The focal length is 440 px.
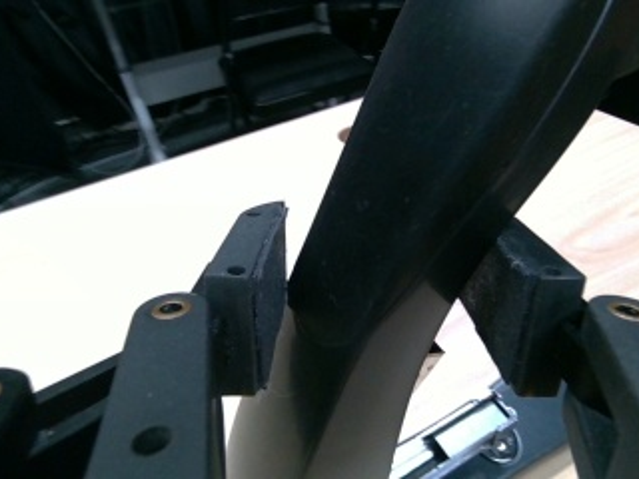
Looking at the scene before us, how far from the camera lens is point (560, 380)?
0.259 feet

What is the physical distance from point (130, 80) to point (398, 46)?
1.667 m

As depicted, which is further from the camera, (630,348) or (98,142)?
(98,142)

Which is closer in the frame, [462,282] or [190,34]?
[462,282]

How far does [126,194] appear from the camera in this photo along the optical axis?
453 millimetres

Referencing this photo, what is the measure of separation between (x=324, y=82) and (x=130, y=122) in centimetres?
112.8

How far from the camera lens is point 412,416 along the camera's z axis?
0.241 meters

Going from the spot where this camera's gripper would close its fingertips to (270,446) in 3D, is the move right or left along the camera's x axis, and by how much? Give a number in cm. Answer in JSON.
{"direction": "left", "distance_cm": 2.8}

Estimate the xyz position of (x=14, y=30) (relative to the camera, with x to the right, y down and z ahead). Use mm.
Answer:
(-1114, -767, 1651)

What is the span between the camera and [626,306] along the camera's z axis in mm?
70

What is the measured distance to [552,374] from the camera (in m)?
0.078

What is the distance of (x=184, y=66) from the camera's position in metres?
1.579

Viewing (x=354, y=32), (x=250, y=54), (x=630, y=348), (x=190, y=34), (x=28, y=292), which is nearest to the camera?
(x=630, y=348)

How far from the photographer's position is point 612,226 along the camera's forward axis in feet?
1.104

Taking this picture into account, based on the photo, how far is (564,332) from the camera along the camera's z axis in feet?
0.242

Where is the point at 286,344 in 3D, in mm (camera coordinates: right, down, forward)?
(-7, 23, 97)

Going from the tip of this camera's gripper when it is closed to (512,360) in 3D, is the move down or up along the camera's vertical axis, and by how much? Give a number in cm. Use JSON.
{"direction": "down", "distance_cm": 2.1}

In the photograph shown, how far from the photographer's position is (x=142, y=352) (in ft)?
0.211

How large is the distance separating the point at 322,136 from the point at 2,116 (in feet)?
4.755

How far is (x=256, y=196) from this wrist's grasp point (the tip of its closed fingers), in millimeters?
327

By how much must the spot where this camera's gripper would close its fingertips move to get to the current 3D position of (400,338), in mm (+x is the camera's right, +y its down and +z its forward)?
(0, 18, -25)

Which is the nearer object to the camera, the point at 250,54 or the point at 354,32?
the point at 250,54

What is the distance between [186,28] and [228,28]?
2.834 ft

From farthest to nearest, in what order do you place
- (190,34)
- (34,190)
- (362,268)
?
(190,34), (34,190), (362,268)

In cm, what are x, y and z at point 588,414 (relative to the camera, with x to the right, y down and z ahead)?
(4.4, 2.8, 6.7)

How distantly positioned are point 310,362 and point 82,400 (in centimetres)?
4.2

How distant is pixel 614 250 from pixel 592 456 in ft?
1.031
